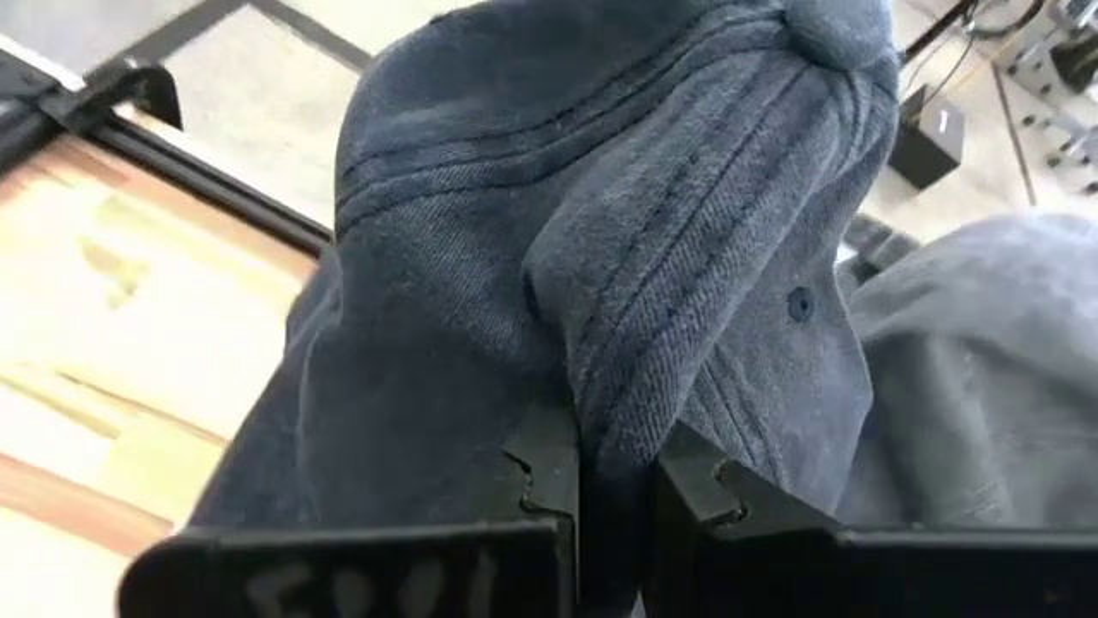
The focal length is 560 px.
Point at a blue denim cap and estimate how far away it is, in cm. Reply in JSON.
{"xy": [611, 155], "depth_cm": 10.4}
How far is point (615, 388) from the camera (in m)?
0.084
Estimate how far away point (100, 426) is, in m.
0.315
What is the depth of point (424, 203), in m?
0.111
